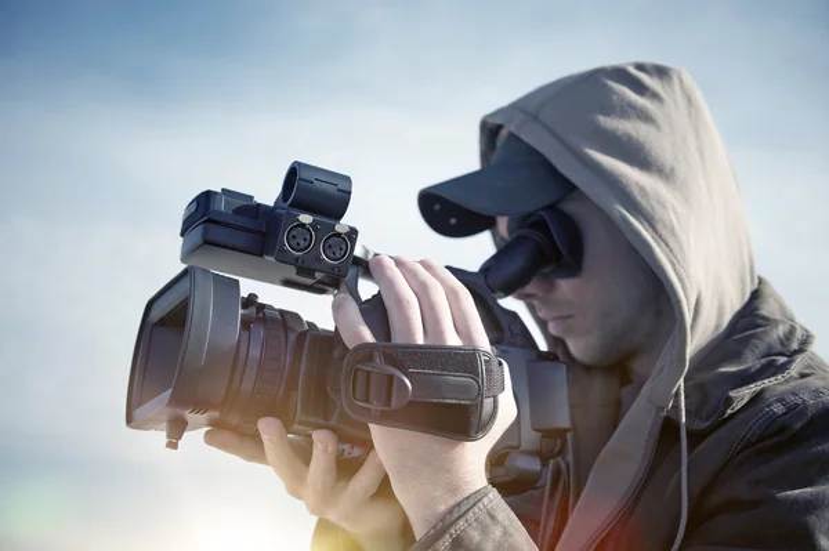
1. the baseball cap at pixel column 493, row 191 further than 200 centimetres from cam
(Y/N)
N
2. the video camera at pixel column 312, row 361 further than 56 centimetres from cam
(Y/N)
Y
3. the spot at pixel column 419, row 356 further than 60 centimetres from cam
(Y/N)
Y
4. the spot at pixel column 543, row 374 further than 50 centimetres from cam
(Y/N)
Y
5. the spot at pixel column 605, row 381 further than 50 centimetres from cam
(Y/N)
Y
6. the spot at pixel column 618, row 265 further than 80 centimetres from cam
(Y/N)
Y
